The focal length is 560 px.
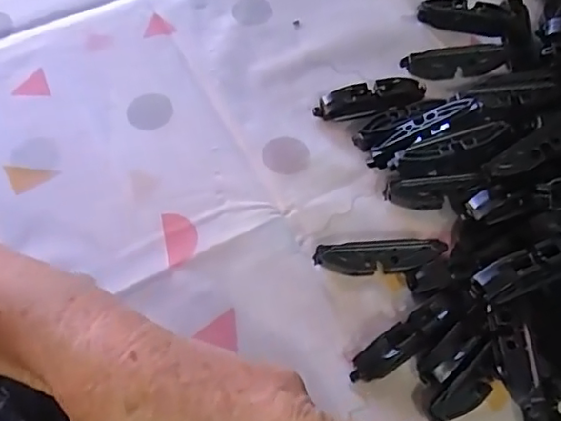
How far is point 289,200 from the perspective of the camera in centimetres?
37.2

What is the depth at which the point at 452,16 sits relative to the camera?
0.427m

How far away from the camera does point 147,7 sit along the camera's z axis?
451mm

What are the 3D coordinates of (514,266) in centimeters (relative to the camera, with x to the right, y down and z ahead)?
(12.8, 3.0, 29.9)

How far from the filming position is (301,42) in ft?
1.428

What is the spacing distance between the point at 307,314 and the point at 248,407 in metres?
0.142

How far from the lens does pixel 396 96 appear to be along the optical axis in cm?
39.6

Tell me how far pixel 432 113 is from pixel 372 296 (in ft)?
0.424

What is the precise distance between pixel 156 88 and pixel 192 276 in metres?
0.151

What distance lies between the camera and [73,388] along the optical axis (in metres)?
0.203

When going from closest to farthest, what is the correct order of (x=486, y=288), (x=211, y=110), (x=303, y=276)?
(x=486, y=288) < (x=303, y=276) < (x=211, y=110)

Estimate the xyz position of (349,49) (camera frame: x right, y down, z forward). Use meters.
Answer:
(0.053, -0.124, 0.426)

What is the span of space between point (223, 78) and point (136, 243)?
0.468 ft

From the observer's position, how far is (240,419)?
0.664 ft

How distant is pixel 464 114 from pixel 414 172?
0.166 ft

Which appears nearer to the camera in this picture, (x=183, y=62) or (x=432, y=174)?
(x=432, y=174)

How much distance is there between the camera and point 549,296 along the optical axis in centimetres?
31.7

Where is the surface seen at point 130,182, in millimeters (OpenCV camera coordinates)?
(-99, -19, 381)

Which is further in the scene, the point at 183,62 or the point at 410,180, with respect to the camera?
the point at 183,62

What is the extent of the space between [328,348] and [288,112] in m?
0.172

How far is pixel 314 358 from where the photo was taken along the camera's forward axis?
33.1 centimetres

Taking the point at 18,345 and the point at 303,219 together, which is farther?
the point at 303,219

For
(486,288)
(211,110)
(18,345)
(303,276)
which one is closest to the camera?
(18,345)
